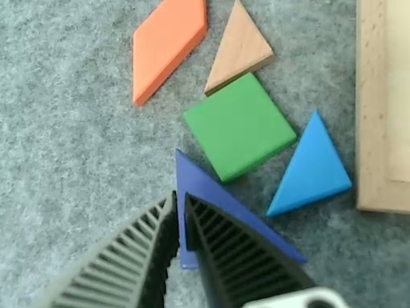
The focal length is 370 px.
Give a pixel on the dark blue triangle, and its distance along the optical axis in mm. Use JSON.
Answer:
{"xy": [194, 178], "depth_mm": 139}

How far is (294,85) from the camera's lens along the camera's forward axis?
6.37 inches

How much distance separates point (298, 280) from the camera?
8.3cm

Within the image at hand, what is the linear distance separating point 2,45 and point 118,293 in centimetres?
16.1

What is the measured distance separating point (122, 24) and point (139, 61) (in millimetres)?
25

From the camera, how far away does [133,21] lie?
0.180 meters

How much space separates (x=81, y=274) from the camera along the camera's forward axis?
8.8 cm

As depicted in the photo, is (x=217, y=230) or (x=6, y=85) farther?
(x=6, y=85)

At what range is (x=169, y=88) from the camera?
169 millimetres

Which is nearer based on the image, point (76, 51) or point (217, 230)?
point (217, 230)

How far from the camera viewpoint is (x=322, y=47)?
162 millimetres

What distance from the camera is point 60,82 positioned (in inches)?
7.00

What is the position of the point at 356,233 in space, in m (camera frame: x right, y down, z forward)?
(0.059, 0.030, 0.143)

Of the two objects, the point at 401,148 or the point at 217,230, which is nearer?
the point at 217,230

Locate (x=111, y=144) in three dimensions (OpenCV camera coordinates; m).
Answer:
(-0.043, -0.004, 0.167)

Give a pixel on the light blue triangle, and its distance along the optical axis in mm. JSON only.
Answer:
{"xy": [309, 170], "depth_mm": 137}

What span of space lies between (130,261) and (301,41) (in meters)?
0.122

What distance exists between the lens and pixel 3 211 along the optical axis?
0.166 m

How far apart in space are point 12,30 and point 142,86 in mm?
83
